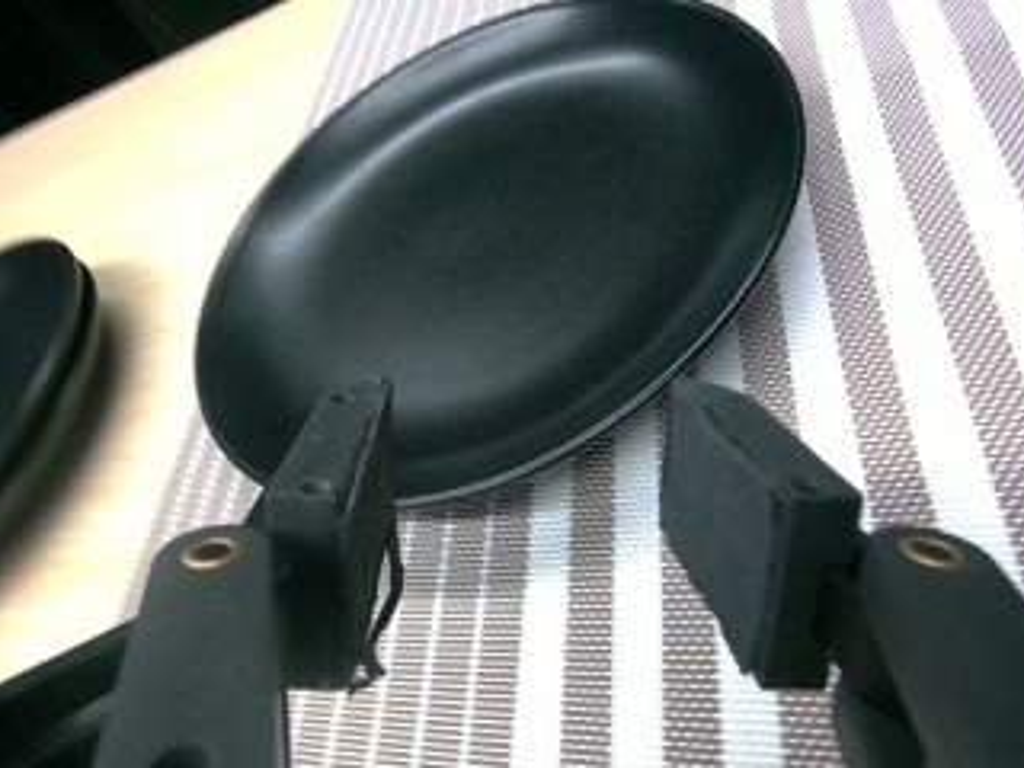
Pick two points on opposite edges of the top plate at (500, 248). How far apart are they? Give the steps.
Actual size ≈ 19.8 cm
Opposite edges: (225, 450), (773, 51)
Apparent size = √((773 - 225)² + (450 - 51)²) = 678 px
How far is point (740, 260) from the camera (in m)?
0.175
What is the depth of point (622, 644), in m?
0.158
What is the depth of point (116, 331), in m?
0.348
